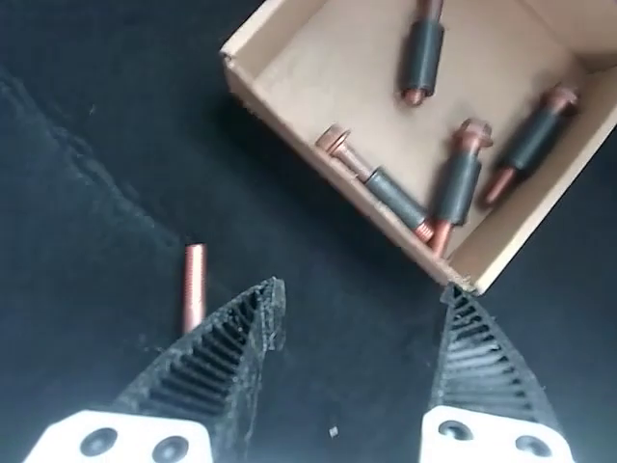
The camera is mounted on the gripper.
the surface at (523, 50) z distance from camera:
254 millimetres.
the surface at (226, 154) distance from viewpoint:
232 millimetres.
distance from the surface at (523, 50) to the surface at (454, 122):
62 millimetres.
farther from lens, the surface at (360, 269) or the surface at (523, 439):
The surface at (360, 269).
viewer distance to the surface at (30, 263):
220 millimetres.
